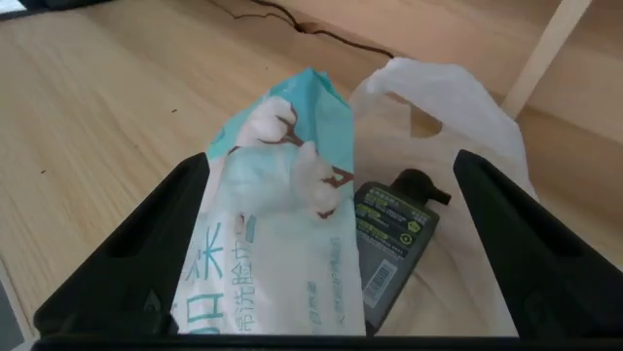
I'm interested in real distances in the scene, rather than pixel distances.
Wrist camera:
* **Euclidean the point at 591,215–the point at 135,176:** 17.2 in
* **Euclidean the point at 164,136–the point at 25,187:** 5.0 in
* **Euclidean the point at 56,162–the point at 554,280:** 15.0 in
* **camera range to the point at 164,136:** 13.9 in
* **the point at 135,176 observed depth:** 12.1 in
